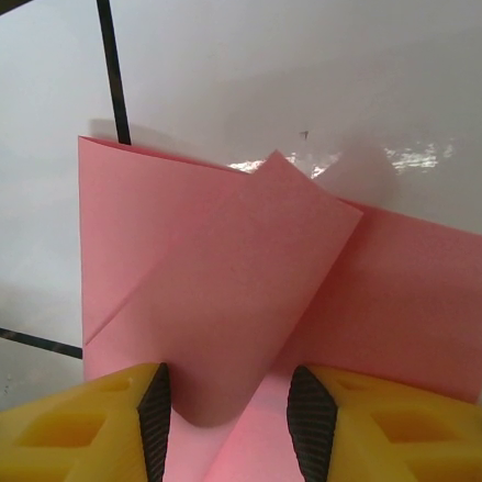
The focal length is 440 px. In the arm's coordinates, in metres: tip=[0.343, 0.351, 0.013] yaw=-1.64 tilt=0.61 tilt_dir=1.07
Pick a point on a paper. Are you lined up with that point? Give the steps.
Paper: at (208, 273)
Where the gripper would land if lowered vertically: (240, 380)
Error right in the image ≈ -0.008 m
Error up in the image ≈ 0.024 m
Image right, in the arm's axes = (cos(yaw), sin(yaw)) = (cos(-1.64), sin(-1.64)) = (-0.069, -0.998)
Image up, in the arm's axes = (-sin(yaw), cos(yaw)) = (0.998, -0.069)
Move = error right × image right + error up × image up = -0.008 × (-0.069, -0.998) + 0.024 × (0.998, -0.069) = (0.025, 0.006) m
Target = tip + move = (0.343, 0.351) + (0.025, 0.006) = (0.368, 0.357) m
Length of the move = √(0.025² + 0.006²) = 0.026 m
Lined up (within 0.02 m)? 0.026 ≥ 0.02, so no
